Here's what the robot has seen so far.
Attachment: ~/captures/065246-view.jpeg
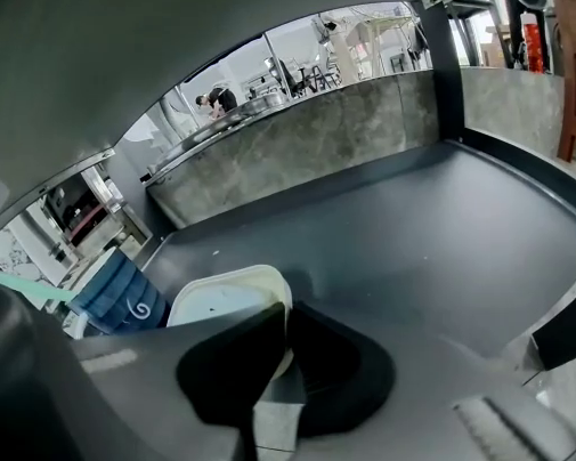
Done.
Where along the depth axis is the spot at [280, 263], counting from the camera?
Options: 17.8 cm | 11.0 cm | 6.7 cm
17.8 cm
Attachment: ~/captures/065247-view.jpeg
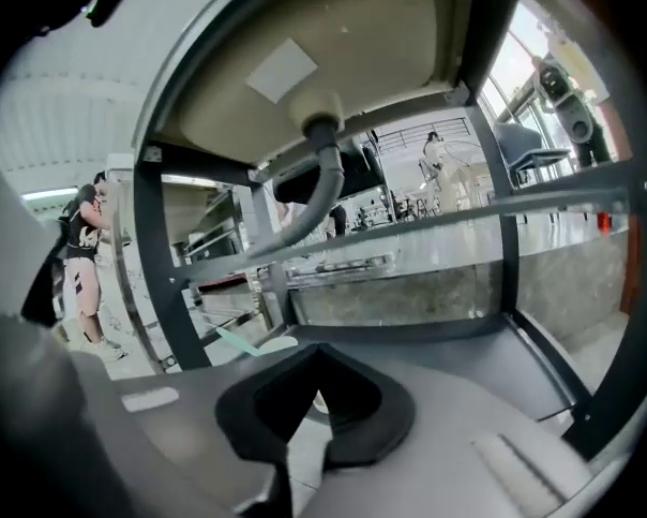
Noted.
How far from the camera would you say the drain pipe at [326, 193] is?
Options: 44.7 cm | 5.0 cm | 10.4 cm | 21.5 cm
21.5 cm
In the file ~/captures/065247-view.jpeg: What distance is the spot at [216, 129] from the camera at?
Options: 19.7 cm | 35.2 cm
19.7 cm
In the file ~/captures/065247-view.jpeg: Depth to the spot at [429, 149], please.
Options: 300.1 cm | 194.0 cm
194.0 cm
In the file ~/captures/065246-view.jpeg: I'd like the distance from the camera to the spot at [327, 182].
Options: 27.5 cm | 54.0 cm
27.5 cm
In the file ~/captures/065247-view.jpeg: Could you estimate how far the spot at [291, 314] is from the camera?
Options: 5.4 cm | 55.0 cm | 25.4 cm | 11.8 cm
55.0 cm
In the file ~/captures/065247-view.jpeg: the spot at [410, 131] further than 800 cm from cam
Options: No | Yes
No
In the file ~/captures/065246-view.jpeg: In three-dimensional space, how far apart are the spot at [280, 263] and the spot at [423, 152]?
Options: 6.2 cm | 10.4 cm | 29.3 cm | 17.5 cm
29.3 cm
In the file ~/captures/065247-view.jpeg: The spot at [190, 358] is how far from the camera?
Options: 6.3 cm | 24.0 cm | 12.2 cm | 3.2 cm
24.0 cm
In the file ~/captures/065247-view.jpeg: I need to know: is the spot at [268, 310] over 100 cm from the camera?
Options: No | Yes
No
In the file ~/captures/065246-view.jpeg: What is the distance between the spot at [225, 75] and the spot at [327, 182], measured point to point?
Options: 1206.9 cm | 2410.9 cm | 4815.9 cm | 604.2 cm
604.2 cm
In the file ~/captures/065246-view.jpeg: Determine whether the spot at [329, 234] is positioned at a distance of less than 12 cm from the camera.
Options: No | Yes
No
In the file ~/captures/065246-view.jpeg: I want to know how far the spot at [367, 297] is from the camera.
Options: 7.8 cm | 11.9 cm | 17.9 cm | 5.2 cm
11.9 cm
